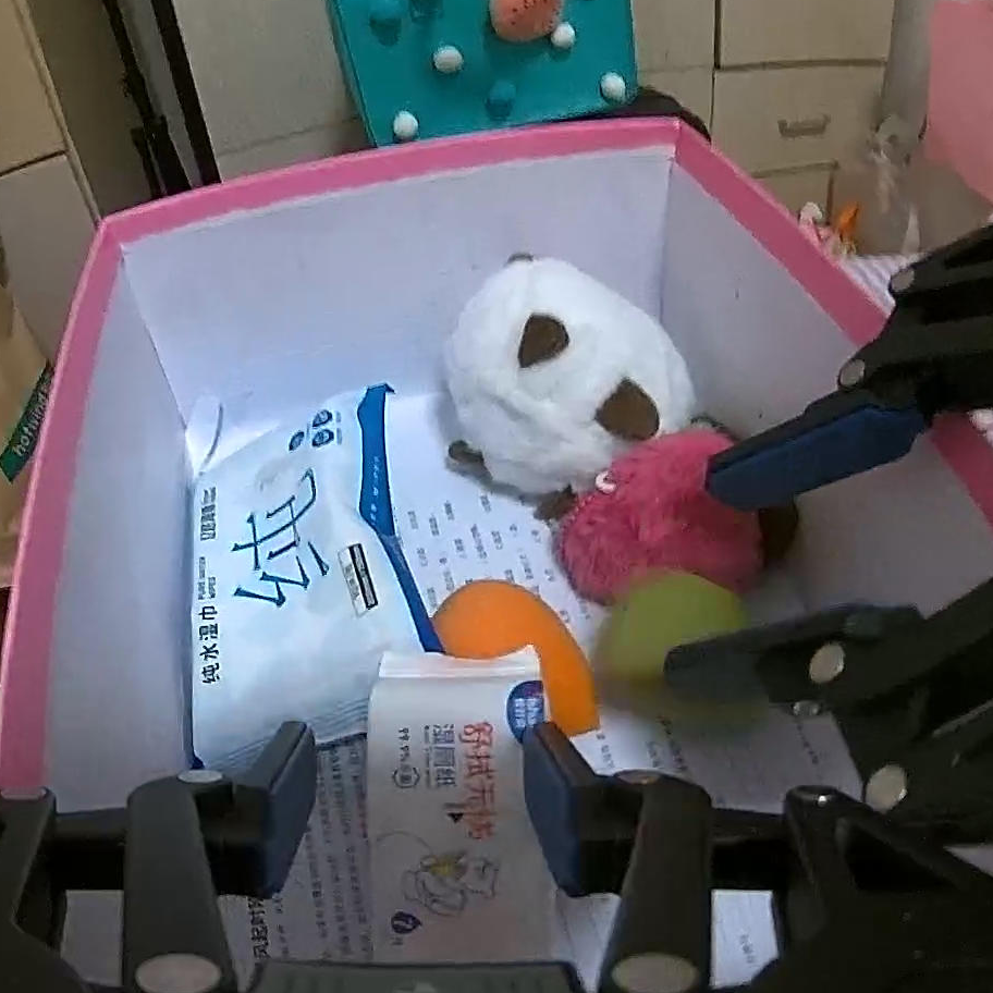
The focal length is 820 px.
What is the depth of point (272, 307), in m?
0.28
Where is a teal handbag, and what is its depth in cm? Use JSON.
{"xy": [502, 24], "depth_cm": 62.5}
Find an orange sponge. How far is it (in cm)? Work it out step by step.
Location: (485, 618)
Endpoints: (449, 596), (596, 694)
Size in pixels = √((596 − 449)² + (694 − 596)²) = 177 px
Real size ≈ 4.8 cm
Depth = focal length × real size ÷ size in pixels = 820 × 4.8 ÷ 177 = 22.2 cm
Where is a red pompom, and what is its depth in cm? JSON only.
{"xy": [648, 515], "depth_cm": 21.9}
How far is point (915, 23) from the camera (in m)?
0.83
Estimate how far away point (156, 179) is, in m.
1.06
